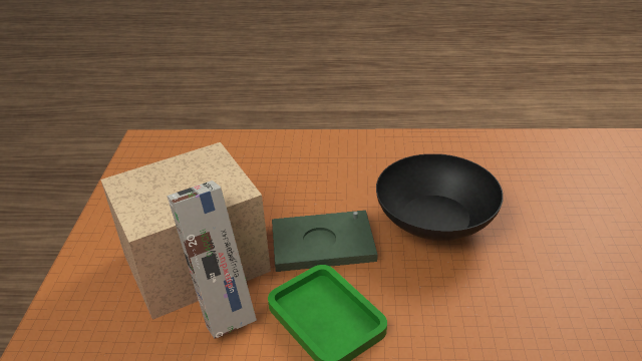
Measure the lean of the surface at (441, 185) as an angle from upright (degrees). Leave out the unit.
50

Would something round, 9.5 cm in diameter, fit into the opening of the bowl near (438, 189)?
Yes.

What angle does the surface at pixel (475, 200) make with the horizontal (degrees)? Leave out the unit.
41

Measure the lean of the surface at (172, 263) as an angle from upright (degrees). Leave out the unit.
0

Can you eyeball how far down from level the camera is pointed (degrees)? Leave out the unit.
37

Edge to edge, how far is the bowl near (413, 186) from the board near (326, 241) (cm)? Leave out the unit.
2.3

